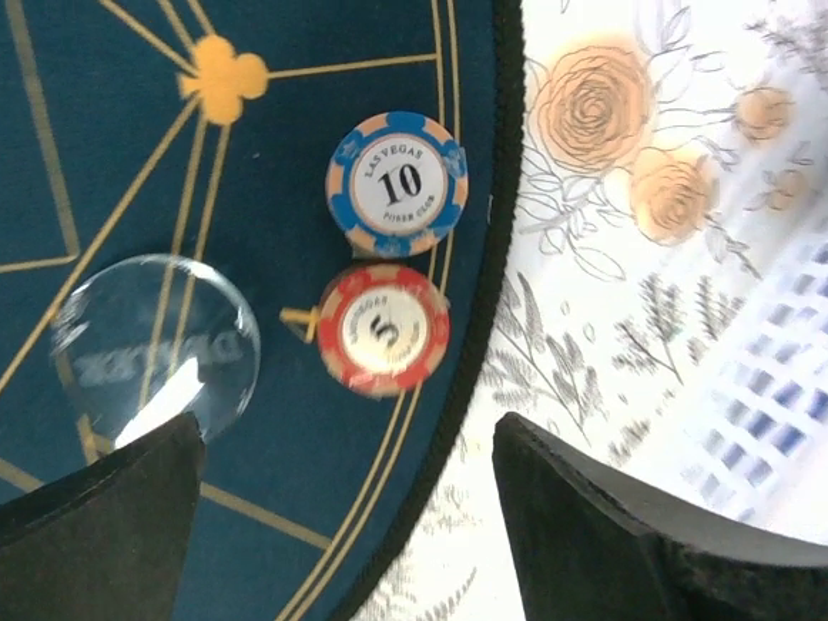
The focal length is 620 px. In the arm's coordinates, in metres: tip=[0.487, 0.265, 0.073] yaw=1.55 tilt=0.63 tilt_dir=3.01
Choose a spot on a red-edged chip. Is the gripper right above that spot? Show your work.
Red-edged chip: at (382, 309)
Where the gripper would land: (336, 374)
Offset right in the picture ~ 0.015 m
Offset up in the picture ~ 0.019 m
Picture right, in the arm's axes = (cos(yaw), sin(yaw)) = (cos(1.55), sin(1.55)) = (0.021, 1.000)
Picture up, in the arm's axes = (-sin(yaw), cos(yaw)) = (-1.000, 0.021)
Move = offset right * picture right + offset up * picture up = 0.015 * (0.021, 1.000) + 0.019 * (-1.000, 0.021) = (-0.019, 0.015) m
New position = tip + move = (0.487, 0.265) + (-0.019, 0.015) = (0.468, 0.280) m
Length of the move = sqrt((-0.019)**2 + 0.015**2) = 0.024 m
Lined up (within 0.02 m)? 0.024 >= 0.02, so no
